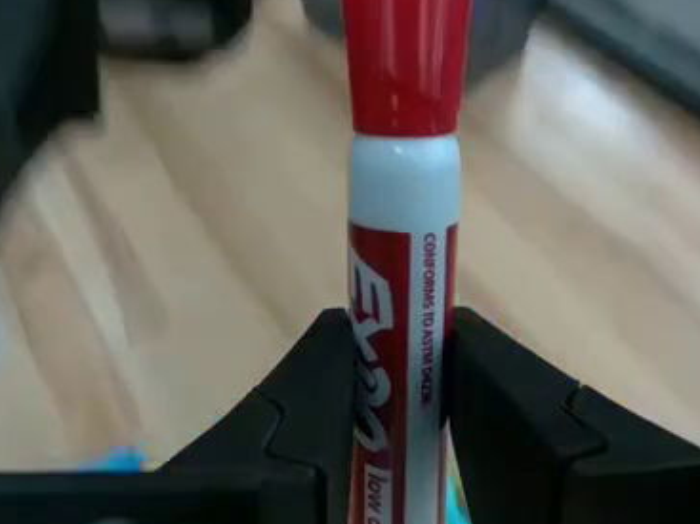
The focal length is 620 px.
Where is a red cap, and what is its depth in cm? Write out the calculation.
Location: (407, 50)
Opposite edges: (346, 27), (466, 27)
Apparent span = 466 - 346 = 120 px
Actual span ~ 1.6 cm
Depth = focal length * actual span / apparent span = 620 * 1.6 / 120 = 8.3 cm
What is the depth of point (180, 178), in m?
0.47
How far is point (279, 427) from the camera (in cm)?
6.5
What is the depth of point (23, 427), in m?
0.37
